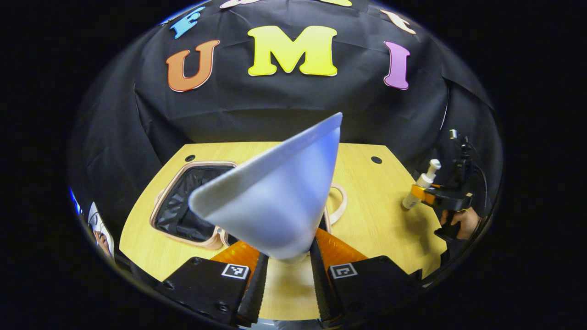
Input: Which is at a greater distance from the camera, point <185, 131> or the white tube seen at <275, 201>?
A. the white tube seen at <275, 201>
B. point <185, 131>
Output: B
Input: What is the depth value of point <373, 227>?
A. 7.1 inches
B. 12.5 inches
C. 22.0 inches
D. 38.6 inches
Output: B
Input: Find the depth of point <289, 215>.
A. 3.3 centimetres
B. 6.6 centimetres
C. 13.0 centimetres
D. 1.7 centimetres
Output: B
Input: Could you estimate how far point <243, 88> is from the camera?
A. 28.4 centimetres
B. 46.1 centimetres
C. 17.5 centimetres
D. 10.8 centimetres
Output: B
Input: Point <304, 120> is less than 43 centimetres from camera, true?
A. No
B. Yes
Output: A
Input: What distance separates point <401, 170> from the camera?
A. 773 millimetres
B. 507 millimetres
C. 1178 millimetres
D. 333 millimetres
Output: B
